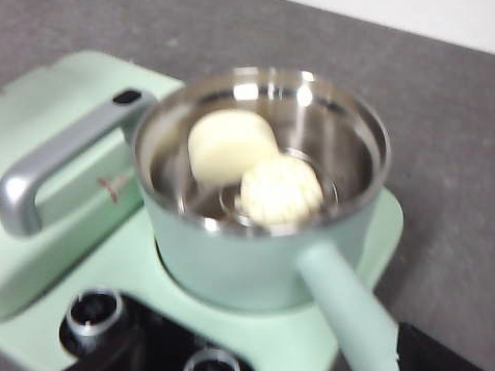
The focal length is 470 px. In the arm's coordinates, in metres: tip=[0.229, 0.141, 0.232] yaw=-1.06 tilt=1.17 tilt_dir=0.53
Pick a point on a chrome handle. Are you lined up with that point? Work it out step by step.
Chrome handle: at (20, 183)
Spot straight below the gripper: below the picture
Error right in the picture ≈ -0.152 m
Error up in the picture ≈ 0.153 m
Picture right, in the arm's axes = (cos(yaw), sin(yaw)) = (cos(-1.06), sin(-1.06)) = (0.489, -0.872)
Picture up, in the arm's axes = (-sin(yaw), cos(yaw)) = (0.872, 0.489)
Move = error right × picture right + error up × picture up = -0.152 × (0.489, -0.872) + 0.153 × (0.872, 0.489) = (0.059, 0.207) m
New position = tip + move = (0.229, 0.141) + (0.059, 0.207) = (0.288, 0.348) m
Distance to move = √(0.059² + 0.207²) = 0.215 m
Lined up (within 0.02 m)? 0.215 ≥ 0.02, so no
